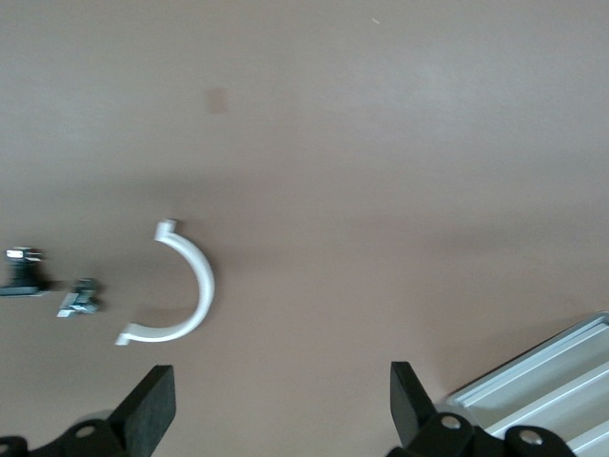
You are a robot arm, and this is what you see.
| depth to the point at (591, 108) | 48 cm. |
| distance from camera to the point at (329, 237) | 51 cm. |
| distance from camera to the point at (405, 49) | 45 cm. |
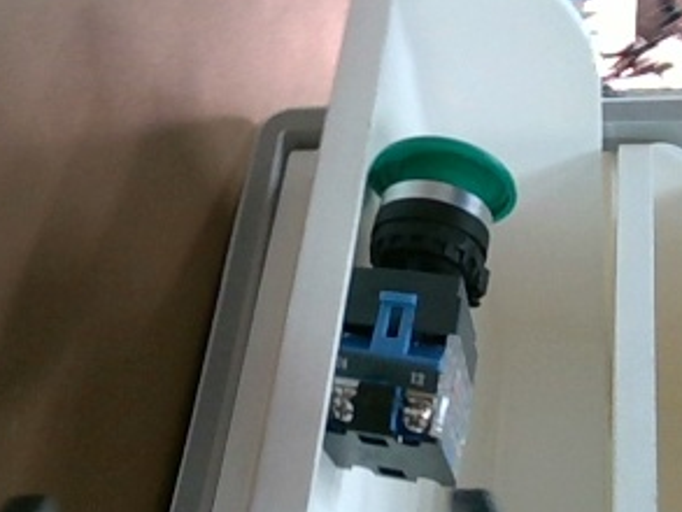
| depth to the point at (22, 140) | 23 cm. |
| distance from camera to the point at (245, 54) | 36 cm. |
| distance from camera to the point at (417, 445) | 20 cm. |
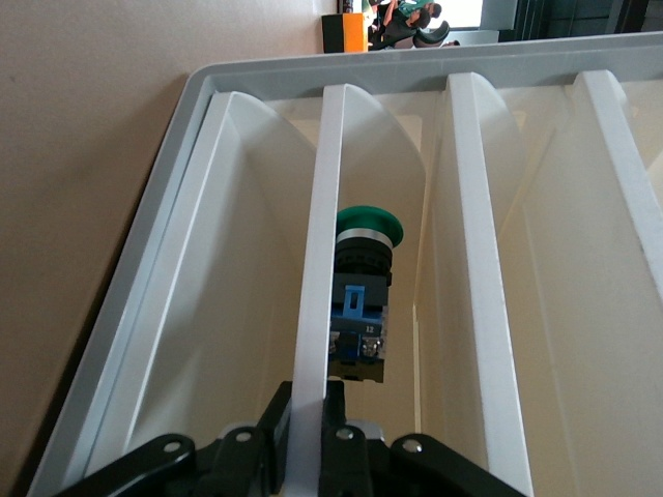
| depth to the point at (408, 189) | 27 cm. |
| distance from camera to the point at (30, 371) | 13 cm. |
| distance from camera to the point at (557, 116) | 23 cm. |
